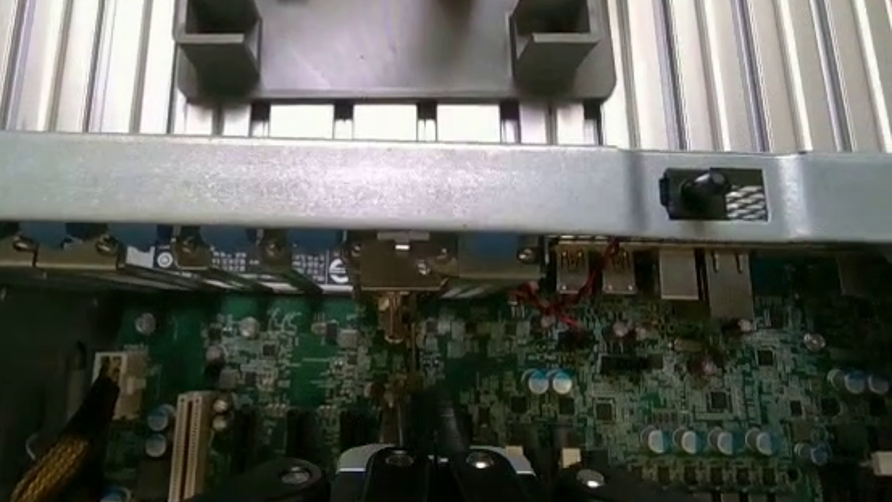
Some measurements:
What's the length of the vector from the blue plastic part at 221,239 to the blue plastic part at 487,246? 2.4 in
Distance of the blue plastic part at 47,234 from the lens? 5.6 in
